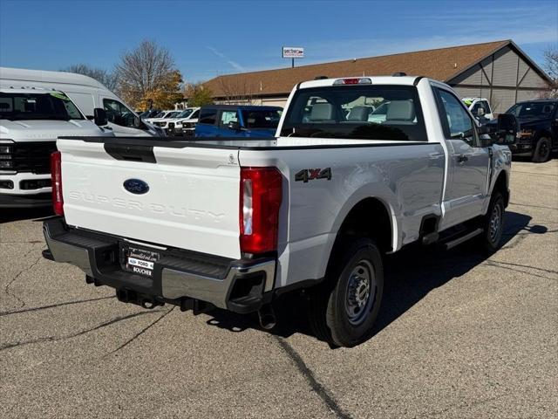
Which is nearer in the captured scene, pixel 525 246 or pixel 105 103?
pixel 525 246

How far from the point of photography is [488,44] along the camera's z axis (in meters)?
43.0

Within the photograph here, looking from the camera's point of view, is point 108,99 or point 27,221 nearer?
point 27,221

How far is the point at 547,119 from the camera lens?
18000mm

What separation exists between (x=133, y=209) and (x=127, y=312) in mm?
1424

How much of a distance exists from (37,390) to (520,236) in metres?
6.75

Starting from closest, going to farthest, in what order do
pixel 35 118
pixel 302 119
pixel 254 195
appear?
pixel 254 195
pixel 302 119
pixel 35 118

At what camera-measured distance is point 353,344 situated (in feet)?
13.0

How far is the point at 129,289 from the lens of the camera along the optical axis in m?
3.48

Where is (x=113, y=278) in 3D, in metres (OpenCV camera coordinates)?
(-1.10, 0.45, 3.52)

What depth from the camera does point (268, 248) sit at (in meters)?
3.02

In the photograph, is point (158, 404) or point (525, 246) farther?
point (525, 246)

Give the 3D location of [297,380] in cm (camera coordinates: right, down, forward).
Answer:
(12, 113, 350)

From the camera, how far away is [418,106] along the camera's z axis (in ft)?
17.0

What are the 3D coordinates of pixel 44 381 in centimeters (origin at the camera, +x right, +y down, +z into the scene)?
(-152, 111, 342)

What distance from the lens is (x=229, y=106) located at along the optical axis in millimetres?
15797

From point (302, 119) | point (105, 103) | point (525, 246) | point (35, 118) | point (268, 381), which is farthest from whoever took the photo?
point (105, 103)

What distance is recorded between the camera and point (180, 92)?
59.8 meters

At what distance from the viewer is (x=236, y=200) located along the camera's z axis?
300 centimetres

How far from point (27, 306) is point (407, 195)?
3.44m

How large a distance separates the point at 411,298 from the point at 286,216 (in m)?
2.51

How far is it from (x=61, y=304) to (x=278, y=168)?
286cm

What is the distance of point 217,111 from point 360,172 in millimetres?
12984
